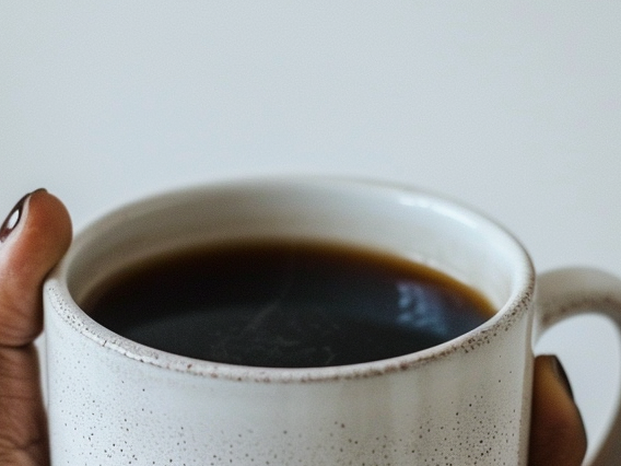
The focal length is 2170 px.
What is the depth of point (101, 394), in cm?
39.5
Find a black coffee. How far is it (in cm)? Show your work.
Pixel: (288, 303)
Opposite edges: (86, 300), (491, 306)
Span in pixels = sqrt((491 - 86)^2 + (306 - 300)^2) = 405 px
True span ≈ 8.4 cm
Depth = focal length * true span / span in pixels = 2170 * 8.4 / 405 = 45.0 cm
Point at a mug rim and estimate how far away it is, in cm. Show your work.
Pixel: (282, 373)
Opposite edges: (44, 292), (531, 278)
Span in pixels = sqrt((531 - 44)^2 + (292 - 278)^2) = 487 px
True span ≈ 8.8 cm
Depth = focal length * true span / span in pixels = 2170 * 8.8 / 487 = 39.2 cm
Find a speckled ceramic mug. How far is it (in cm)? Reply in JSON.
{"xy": [313, 464], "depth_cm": 38.4}
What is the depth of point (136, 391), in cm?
38.7
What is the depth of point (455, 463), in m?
0.398
